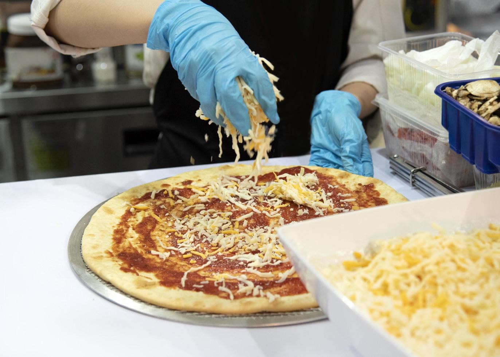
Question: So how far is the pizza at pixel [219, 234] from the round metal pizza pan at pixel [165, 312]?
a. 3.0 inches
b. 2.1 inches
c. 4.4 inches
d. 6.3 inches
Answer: d

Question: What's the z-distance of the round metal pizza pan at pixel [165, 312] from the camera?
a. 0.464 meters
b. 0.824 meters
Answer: b

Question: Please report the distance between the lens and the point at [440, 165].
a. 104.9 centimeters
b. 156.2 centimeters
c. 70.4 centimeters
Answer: a

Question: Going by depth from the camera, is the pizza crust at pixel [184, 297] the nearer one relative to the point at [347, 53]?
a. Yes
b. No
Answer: a

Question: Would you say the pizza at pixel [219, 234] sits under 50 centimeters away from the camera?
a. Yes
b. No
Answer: b

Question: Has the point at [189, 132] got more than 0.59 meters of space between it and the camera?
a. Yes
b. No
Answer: a

